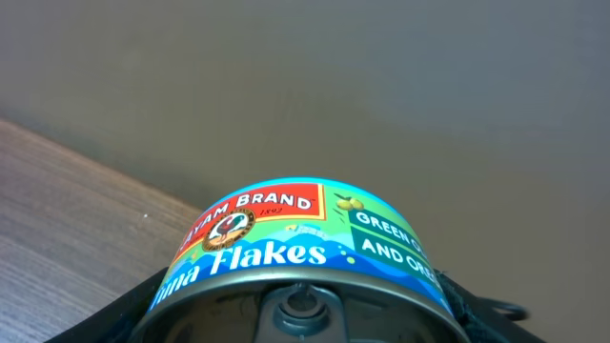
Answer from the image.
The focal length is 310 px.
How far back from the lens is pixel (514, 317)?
24.0 cm
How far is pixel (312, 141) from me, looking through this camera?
23.8 cm
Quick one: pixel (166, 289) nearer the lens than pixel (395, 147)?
Yes
